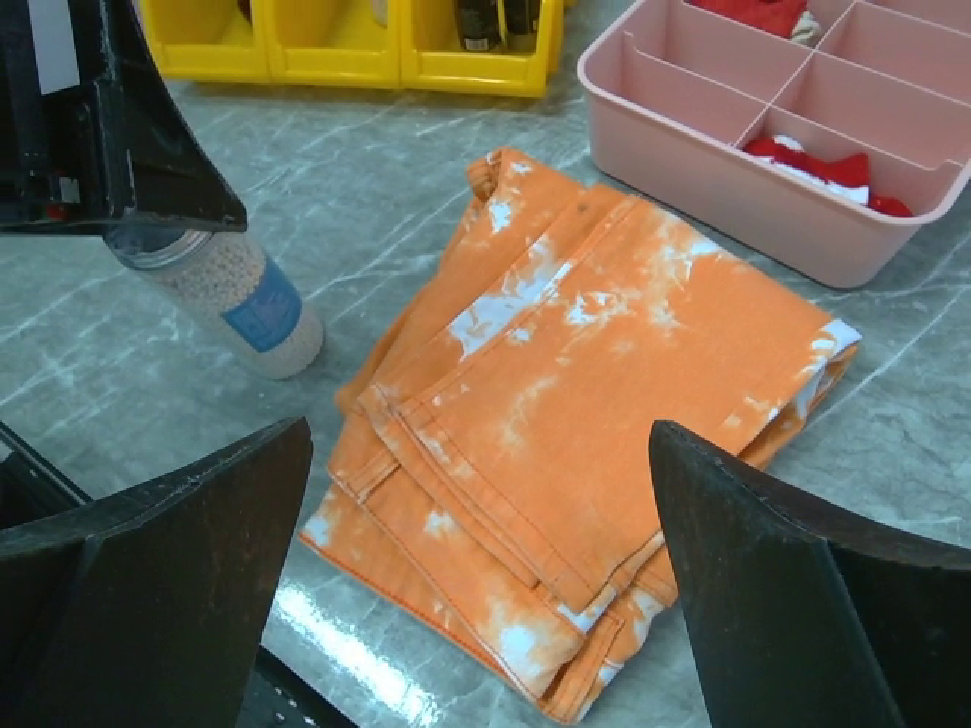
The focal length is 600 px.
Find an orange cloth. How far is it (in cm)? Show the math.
Pixel: (578, 319)
Edge pixels: (414, 615), (688, 225)
Span in the image = sqrt((688 - 414)**2 + (615 - 225)**2) = 477 px
Actual span ~ 28.3 cm
Distance from the camera = focal length * actual span / span in the image = 600 * 28.3 / 477 = 35.6 cm
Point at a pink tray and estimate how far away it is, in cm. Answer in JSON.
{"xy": [686, 82], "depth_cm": 40.6}
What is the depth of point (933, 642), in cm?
5.3
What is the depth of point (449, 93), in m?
0.518
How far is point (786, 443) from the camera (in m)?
0.329
